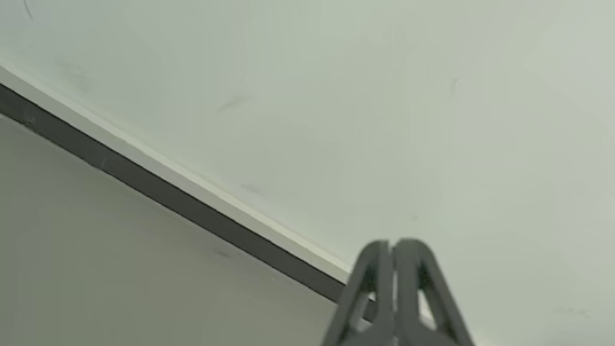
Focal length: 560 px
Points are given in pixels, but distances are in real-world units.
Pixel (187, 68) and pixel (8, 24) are 21.8 cm apart.
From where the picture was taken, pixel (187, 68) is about 70.7 cm away.
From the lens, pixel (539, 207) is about 70.8 cm away.
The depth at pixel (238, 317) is 73.6 cm.
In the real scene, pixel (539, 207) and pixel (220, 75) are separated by 44.1 cm, point to point.
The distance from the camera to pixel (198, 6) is 66.6 cm.
